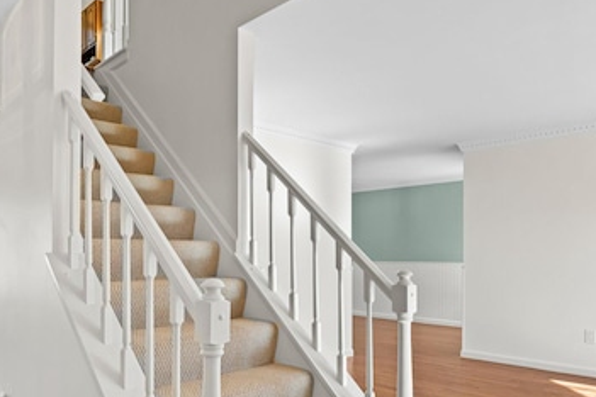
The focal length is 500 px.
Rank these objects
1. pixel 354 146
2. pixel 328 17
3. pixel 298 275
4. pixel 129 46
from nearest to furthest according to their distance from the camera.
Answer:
1. pixel 328 17
2. pixel 129 46
3. pixel 298 275
4. pixel 354 146

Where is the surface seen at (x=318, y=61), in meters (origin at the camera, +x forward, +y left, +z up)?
(3.45, -0.10, 0.88)

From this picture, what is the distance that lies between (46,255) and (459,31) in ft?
8.32

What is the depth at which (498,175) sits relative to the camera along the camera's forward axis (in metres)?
5.67

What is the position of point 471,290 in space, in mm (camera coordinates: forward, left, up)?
(5683, -1837, -1036)

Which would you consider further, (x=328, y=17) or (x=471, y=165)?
(x=471, y=165)

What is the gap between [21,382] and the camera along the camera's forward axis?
6.95 ft

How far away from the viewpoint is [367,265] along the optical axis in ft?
7.47

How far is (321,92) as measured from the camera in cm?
404

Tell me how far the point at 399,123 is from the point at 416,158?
1.86m

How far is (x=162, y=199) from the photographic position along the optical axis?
3.06 m

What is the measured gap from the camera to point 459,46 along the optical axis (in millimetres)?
3318

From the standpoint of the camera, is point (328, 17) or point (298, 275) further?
point (298, 275)

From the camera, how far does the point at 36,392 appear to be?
6.50ft

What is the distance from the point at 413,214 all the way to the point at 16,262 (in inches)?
291

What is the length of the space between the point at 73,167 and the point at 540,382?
439 centimetres

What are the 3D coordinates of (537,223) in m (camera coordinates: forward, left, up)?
(5.38, -2.32, -0.28)

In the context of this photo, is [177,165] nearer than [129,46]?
Yes

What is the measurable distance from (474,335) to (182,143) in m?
4.02

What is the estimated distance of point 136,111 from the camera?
3.54 meters

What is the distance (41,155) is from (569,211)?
190 inches

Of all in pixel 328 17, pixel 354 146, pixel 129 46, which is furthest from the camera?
pixel 354 146

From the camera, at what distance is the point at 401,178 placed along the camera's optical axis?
8452mm
